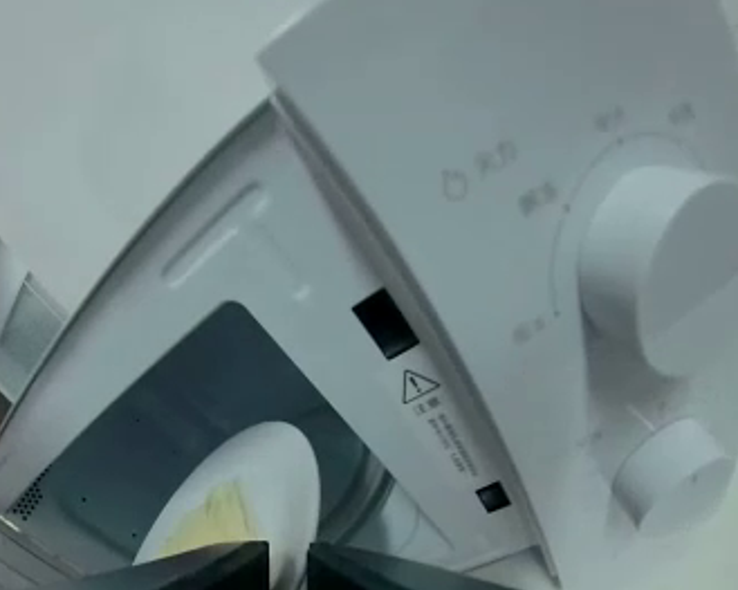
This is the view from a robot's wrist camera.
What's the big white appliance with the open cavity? It's a microwave oven.
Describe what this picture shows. A gripper's dark fingers are in front of an open white microwave, with a white plate holding something pale yellow at its cavity and control knobs on the right.
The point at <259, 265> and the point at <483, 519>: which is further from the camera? The point at <483, 519>.
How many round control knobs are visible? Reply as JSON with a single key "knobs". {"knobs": 2}
